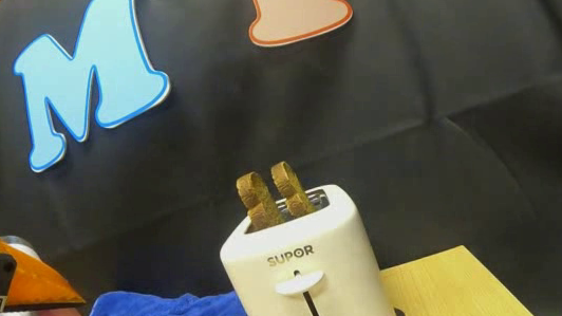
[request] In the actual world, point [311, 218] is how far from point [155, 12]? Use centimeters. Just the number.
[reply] 47.0
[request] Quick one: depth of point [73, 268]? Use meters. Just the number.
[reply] 0.530
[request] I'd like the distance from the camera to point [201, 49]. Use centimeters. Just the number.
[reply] 48.3
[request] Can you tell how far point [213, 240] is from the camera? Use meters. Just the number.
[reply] 0.498
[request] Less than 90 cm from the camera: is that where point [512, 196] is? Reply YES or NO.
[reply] YES
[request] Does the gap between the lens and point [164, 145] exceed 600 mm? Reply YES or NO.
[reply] NO
